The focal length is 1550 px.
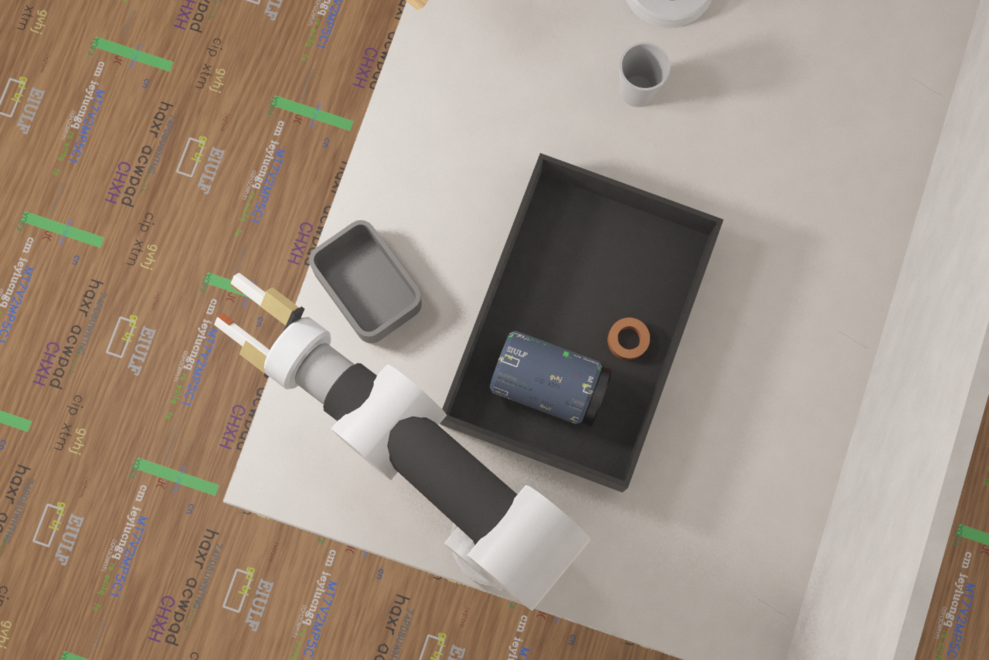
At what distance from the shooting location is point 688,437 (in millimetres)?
2079

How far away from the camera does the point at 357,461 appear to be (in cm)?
206.7

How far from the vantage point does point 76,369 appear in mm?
2891

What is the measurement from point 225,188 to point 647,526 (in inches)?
49.92

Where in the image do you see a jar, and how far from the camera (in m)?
(550, 379), 1.999 m

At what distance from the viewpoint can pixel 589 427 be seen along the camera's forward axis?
6.812 ft

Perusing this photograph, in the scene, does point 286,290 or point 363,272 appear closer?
point 363,272

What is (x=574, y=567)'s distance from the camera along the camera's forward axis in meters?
2.046

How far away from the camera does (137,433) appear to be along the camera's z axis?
9.419 ft

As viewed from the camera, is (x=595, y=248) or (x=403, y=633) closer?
(x=595, y=248)

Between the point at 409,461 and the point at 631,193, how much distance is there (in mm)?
546

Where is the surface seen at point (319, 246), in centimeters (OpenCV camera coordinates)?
(-23.3, -11.2, 206.5)

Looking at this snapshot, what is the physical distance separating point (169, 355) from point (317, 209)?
39.1 cm

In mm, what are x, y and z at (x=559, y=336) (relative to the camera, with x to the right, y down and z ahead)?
(87, 9, 2098)

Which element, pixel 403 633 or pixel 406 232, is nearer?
pixel 406 232

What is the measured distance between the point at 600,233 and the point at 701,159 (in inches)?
6.98

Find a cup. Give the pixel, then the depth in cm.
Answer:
(642,73), 215.5 cm

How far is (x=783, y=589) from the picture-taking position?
2.044 meters

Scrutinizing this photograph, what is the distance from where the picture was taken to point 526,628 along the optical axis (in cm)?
281.7
